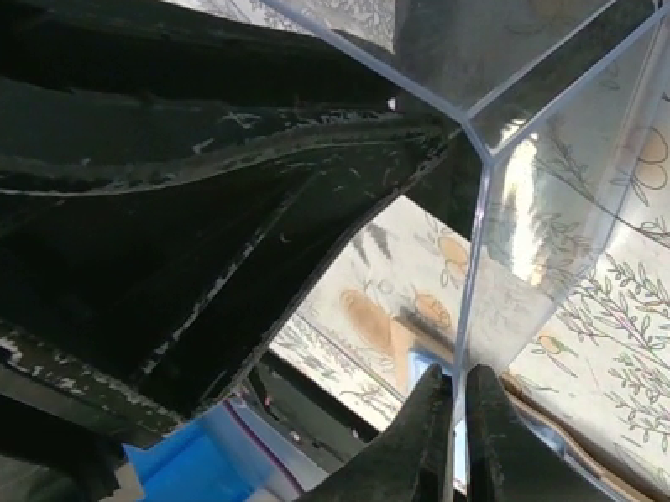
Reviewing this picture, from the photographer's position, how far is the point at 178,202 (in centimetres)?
12.3

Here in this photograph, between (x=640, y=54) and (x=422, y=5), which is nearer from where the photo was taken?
(x=640, y=54)

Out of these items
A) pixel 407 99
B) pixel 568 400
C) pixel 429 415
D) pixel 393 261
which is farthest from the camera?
pixel 393 261

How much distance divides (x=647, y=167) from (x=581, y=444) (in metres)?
0.13

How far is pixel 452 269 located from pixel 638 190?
9.1 cm

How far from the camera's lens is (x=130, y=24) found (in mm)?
126

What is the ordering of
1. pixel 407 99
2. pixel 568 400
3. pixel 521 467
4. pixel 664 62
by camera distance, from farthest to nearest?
pixel 568 400 > pixel 407 99 > pixel 664 62 > pixel 521 467

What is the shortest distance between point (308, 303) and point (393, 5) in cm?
20.9

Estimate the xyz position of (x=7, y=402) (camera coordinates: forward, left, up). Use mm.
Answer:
(120, 49, -23)

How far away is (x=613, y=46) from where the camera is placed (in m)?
0.12

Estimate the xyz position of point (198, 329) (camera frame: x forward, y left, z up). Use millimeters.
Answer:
(144, 25, -15)

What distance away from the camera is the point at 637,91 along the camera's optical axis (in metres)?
0.14

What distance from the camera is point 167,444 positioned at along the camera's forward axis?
899 mm

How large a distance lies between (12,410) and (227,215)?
0.147 ft

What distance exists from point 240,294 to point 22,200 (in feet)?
0.17

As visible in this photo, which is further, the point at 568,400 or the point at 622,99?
the point at 568,400

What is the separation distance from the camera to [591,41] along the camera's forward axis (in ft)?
0.40

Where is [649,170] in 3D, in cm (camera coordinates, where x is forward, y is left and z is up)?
(15.1, -6.9, 1.8)

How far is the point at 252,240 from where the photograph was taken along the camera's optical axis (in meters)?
0.13

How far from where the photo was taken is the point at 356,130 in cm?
13.2

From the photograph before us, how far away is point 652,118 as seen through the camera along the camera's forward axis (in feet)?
0.47

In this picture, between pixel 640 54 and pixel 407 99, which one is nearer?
pixel 640 54

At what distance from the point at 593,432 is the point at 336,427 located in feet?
0.84
